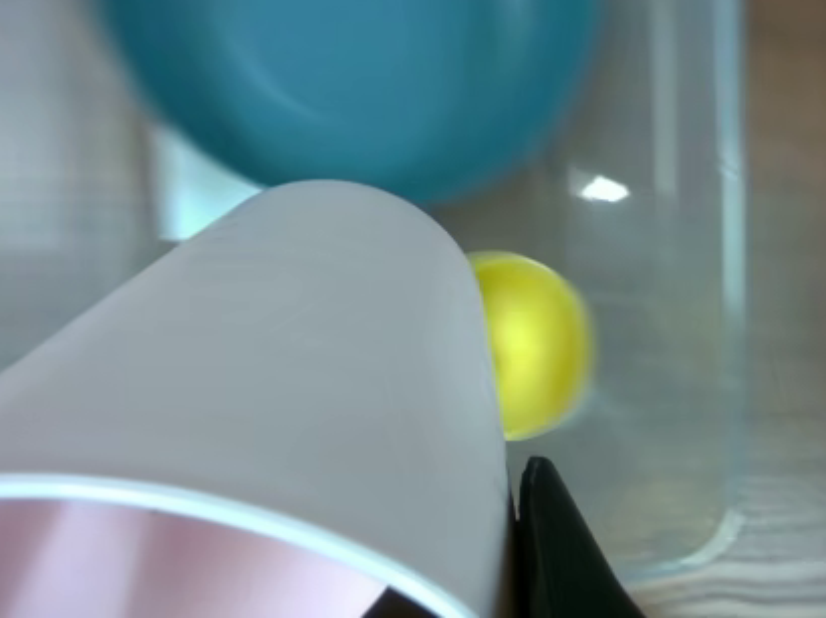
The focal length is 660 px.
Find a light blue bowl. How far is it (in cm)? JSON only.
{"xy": [353, 27], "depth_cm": 31.6}
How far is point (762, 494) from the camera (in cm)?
41.3
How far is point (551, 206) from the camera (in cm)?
36.9
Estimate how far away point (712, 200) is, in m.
0.392
